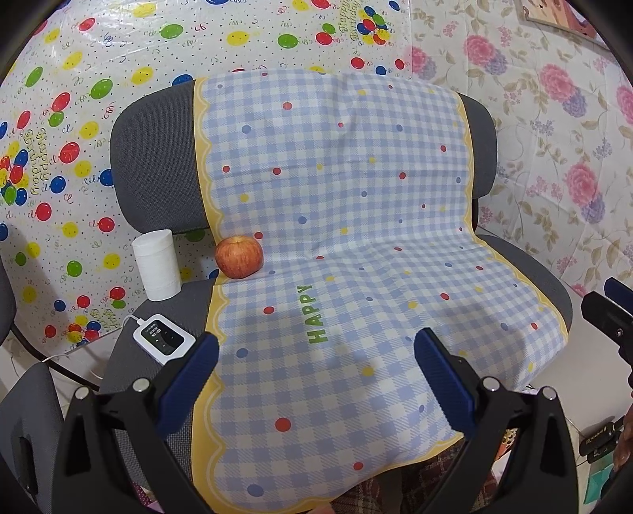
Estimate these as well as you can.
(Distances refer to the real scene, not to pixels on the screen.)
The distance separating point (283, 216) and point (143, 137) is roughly 0.298 m.
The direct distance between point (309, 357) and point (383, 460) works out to 0.144 m.
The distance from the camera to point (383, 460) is 0.173 m.
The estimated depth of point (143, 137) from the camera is 0.293 m.
